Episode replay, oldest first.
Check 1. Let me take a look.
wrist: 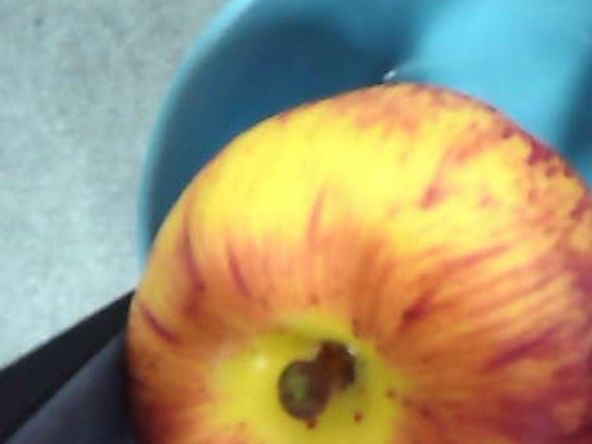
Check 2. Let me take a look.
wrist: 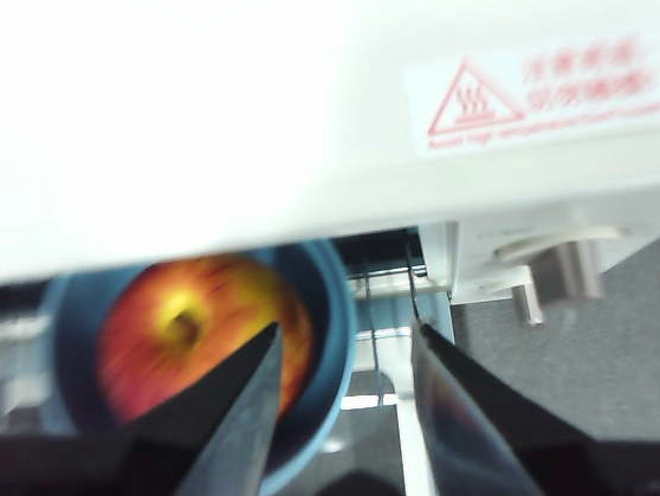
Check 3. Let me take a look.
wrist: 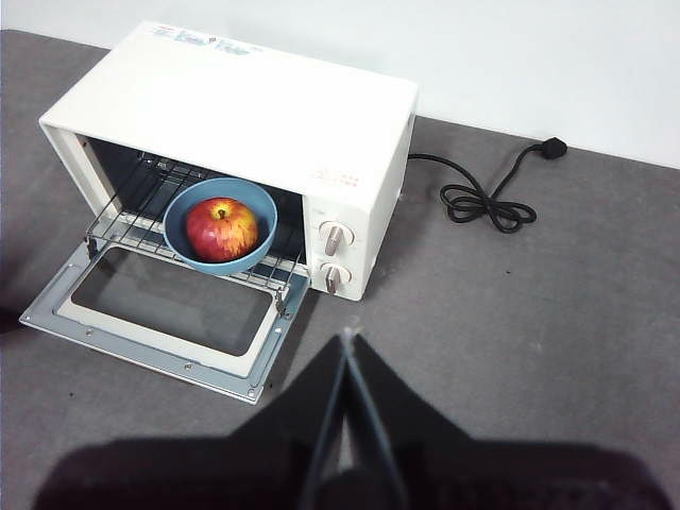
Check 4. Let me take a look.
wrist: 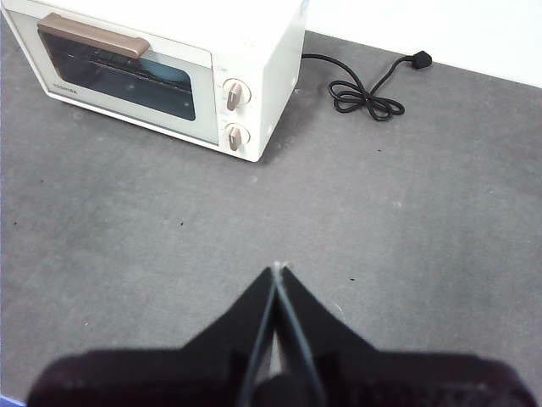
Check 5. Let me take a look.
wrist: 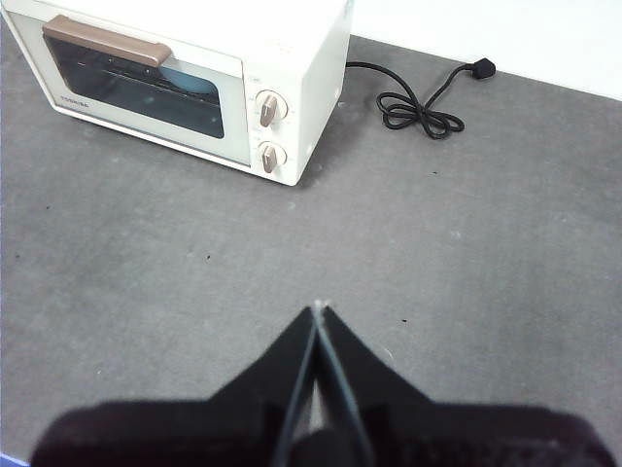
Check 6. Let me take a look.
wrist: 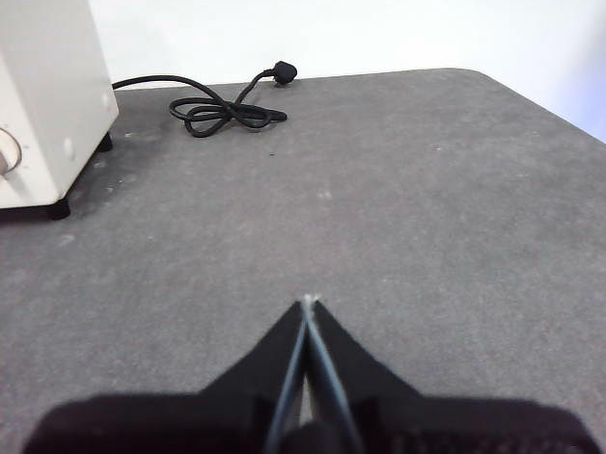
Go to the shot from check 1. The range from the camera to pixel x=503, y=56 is 6 inches.
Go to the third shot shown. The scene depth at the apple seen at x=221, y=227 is 20 inches.
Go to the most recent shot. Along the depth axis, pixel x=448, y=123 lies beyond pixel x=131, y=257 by 9 inches.
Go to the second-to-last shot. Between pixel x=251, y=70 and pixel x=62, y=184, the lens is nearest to pixel x=251, y=70.
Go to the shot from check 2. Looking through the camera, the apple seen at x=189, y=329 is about 7 inches away.
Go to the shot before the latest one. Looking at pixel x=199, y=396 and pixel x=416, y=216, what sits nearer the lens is pixel x=199, y=396.
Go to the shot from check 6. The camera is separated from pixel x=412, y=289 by 12 inches.
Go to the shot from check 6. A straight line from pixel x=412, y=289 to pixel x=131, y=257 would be 8 inches long.
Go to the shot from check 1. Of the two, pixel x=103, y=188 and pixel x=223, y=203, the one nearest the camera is pixel x=223, y=203.
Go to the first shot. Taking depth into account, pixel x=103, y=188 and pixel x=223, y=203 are 5 inches apart.
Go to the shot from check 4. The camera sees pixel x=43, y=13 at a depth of 18 inches.
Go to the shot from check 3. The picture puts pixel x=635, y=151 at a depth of 31 inches.
